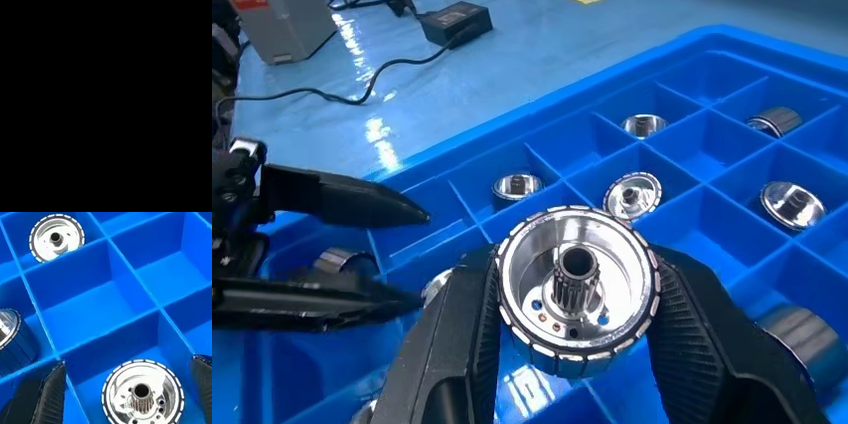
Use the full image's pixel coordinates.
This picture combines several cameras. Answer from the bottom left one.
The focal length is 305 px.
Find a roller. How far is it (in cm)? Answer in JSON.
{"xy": [142, 403], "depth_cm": 13.1}
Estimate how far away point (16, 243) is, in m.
0.21
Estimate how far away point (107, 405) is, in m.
0.14
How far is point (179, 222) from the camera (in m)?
0.18
